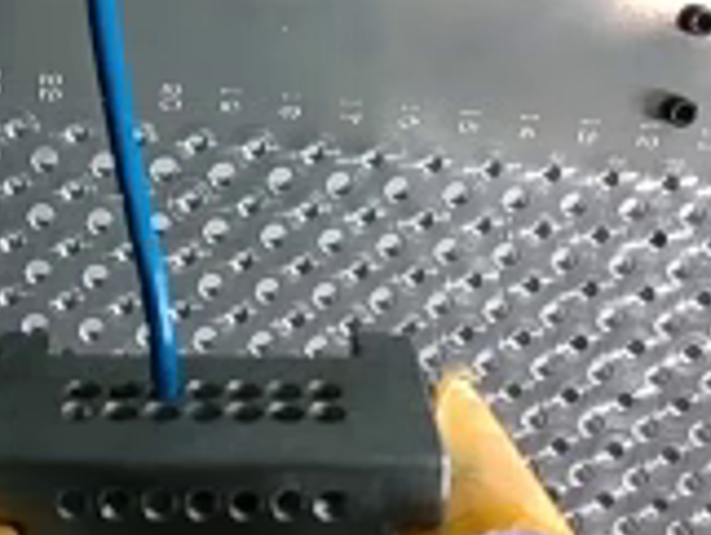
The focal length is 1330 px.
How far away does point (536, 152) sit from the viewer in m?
0.46

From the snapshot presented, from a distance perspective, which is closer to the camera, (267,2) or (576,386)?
(267,2)

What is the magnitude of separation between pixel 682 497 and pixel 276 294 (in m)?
0.17

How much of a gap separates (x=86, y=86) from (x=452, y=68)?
12.1cm

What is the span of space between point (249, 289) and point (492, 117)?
0.329 ft

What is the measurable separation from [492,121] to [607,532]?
0.537ft

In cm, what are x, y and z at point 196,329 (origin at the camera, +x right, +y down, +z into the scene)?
(-5.5, 2.2, 46.3)

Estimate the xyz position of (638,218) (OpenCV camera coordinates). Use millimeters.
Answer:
(95, -17, 470)

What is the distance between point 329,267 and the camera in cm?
46.1

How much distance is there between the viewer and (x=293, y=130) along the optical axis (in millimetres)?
444

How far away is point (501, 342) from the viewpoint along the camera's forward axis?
1.571 feet

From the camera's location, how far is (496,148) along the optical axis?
1.492 feet

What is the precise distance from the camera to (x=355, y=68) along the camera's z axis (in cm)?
43.9

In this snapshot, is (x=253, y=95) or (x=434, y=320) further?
(x=434, y=320)

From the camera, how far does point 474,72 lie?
1.461 ft

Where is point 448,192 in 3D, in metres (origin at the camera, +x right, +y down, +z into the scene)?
(0.031, -0.026, 0.462)

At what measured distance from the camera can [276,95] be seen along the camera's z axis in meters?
0.44

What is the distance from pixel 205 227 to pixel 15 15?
95 mm

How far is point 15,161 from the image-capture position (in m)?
0.43
